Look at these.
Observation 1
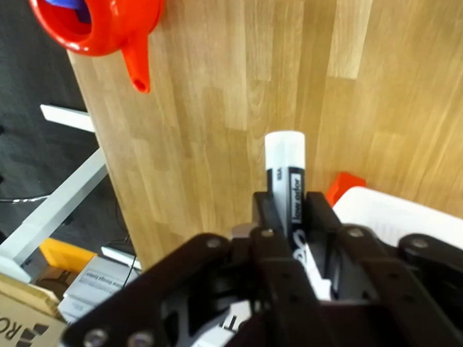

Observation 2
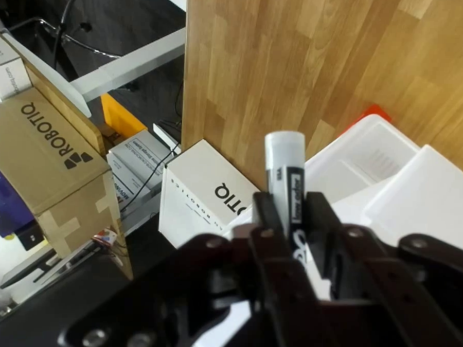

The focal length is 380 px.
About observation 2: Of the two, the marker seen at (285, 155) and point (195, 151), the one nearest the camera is the marker seen at (285, 155).
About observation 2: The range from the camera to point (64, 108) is 1.178m.
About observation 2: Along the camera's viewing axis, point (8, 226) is 1.121m out.
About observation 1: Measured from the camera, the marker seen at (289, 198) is 0.167m away.
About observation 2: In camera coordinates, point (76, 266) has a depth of 2.102m.
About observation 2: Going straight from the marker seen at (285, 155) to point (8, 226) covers 1.193m.
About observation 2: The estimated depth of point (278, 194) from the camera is 0.163m.
